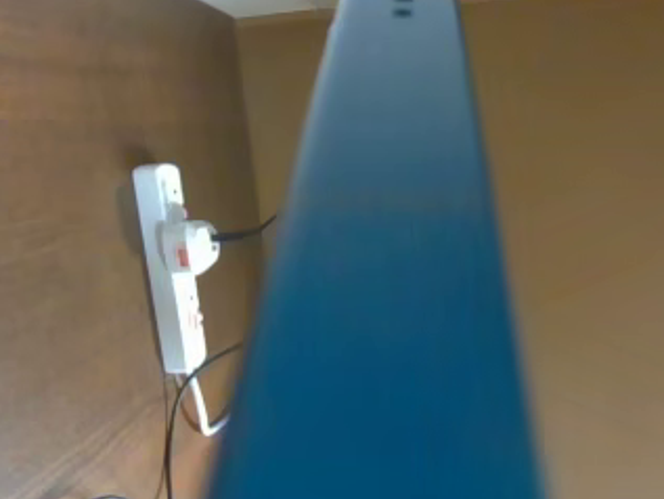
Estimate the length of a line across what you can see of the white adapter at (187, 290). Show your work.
Physical size ≈ 20.3 cm
Edges: (167, 164), (199, 362)
Apparent size = sqrt((199 - 167)^2 + (362 - 164)^2) = 201 px
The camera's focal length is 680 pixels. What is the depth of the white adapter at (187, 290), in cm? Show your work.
Distance from the camera = focal length * physical size / apparent size = 680 * 20.3 / 201 = 68.7 cm
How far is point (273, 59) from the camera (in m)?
1.006
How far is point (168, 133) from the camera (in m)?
0.732
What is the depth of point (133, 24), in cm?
66.7
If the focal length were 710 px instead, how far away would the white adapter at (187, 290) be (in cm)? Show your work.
Distance from the camera = focal length * physical size / apparent size = 710 * 20.3 / 201 = 71.7 cm
